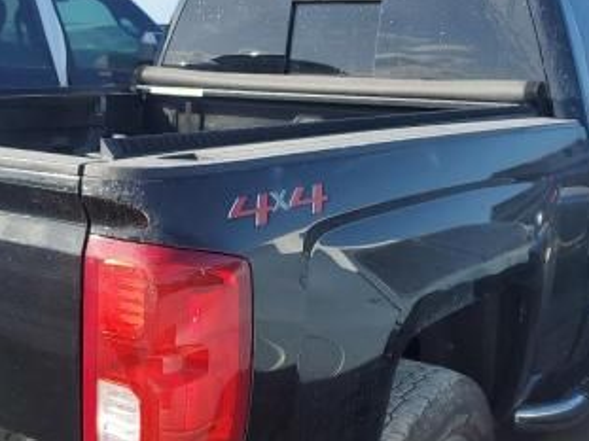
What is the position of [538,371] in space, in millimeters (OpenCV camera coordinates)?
(853, 536, 3475)

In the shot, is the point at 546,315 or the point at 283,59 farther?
the point at 283,59

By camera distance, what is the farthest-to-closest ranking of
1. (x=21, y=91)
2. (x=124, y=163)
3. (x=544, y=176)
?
(x=21, y=91), (x=544, y=176), (x=124, y=163)

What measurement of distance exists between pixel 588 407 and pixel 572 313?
1.18ft

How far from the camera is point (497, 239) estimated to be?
285 cm

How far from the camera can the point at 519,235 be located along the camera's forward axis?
299 centimetres

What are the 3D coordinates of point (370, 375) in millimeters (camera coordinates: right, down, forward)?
(174, 359, 2233)

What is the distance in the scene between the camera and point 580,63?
3.67 m

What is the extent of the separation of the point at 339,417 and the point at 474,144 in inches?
38.0

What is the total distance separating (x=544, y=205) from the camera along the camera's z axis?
3165mm

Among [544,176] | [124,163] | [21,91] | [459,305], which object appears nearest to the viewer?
[124,163]

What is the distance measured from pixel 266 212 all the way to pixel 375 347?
0.52 meters

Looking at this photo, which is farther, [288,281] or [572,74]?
[572,74]

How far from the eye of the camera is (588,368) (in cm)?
413

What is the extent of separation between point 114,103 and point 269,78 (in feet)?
2.48

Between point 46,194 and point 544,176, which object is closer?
point 46,194

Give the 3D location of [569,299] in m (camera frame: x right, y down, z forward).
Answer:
(0.95, 0.28, 3.49)

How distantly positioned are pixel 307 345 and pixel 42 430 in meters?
0.57

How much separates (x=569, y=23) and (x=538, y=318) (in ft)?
3.75

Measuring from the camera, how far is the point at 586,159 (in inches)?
139

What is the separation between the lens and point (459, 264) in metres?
2.62

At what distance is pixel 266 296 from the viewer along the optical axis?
187 cm

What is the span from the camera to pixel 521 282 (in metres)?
3.10
